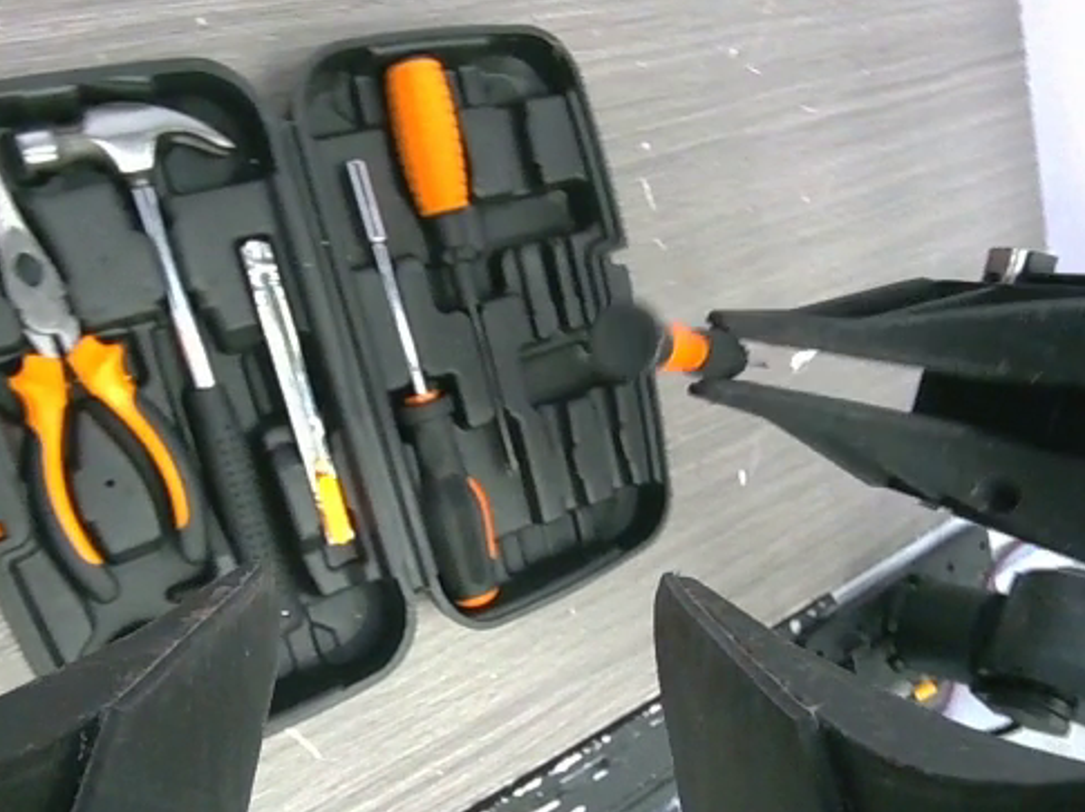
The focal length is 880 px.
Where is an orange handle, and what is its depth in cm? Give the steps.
Position in the image: (419, 97)
Edges: (412, 58), (443, 214)
Apparent span = √((443 - 412)² + (214 - 58)²) = 159 px
Actual span ≈ 6.4 cm
Depth = focal length · actual span / apparent span = 880 · 6.4 / 159 = 35.4 cm
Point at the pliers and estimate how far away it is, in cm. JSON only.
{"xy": [32, 278], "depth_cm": 30.8}
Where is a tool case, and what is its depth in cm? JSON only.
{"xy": [582, 495], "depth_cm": 42.9}
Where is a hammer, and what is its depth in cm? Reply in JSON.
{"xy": [121, 133], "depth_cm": 31.5}
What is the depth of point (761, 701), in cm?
8.9
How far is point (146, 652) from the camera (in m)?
0.10
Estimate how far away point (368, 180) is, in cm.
36.4
